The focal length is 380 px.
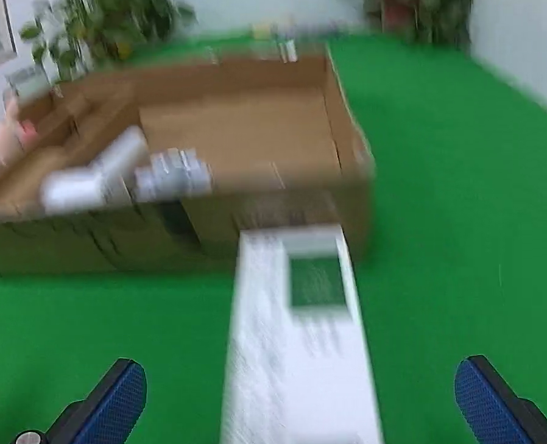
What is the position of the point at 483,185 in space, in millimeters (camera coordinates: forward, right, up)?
(324, 205, 39)

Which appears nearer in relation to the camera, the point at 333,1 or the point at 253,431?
the point at 253,431

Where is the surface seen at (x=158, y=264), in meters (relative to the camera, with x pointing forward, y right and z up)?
(0.244, -0.078, -0.028)

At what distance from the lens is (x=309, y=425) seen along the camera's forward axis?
135 millimetres

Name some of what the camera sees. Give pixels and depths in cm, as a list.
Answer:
- white carton [305,407]: 14.0 cm
- cardboard box [153,231]: 22.6 cm

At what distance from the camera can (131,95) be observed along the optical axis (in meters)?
0.438

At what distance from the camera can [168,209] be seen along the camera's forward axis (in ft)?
0.710

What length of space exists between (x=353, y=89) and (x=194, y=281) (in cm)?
44.4

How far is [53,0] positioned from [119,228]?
5.057 ft

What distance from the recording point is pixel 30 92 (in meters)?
0.600

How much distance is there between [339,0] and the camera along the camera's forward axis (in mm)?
1110

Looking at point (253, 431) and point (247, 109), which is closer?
point (253, 431)

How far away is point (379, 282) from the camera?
0.784ft

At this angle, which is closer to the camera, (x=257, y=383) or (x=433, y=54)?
(x=257, y=383)

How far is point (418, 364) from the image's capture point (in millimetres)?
186

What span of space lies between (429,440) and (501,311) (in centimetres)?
10.5

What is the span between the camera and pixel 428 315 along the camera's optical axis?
0.212 metres

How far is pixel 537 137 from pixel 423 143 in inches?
7.87
